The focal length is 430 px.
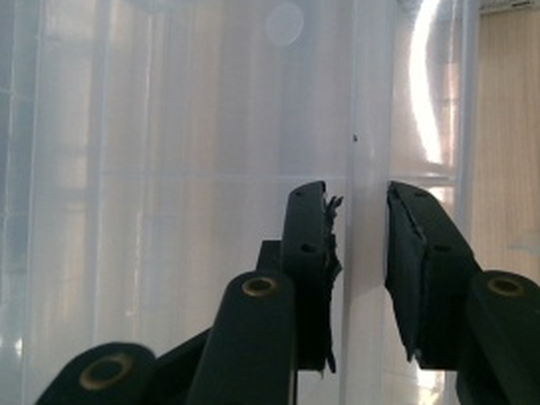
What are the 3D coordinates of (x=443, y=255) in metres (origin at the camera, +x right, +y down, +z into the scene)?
(0.030, 0.009, 0.071)

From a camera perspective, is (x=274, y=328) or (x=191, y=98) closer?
(x=274, y=328)

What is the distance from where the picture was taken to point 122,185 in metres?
0.221

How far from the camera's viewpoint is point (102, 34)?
22.0 centimetres

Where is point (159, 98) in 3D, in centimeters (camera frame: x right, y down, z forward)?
(-5.1, -4.9, 20.9)

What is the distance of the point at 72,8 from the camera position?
0.227m

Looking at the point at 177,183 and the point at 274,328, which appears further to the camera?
the point at 177,183

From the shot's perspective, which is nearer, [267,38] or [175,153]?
[267,38]

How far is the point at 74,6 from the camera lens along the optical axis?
0.226m

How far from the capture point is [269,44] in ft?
0.574

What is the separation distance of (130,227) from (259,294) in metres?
0.164

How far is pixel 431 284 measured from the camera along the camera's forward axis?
0.236 ft

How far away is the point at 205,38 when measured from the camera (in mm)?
193

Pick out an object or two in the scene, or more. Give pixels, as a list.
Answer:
- box [358,106]

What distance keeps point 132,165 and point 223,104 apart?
0.196 feet

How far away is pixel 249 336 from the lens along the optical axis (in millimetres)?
62

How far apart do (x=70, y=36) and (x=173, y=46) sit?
0.207 feet

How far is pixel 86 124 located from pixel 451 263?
206 millimetres
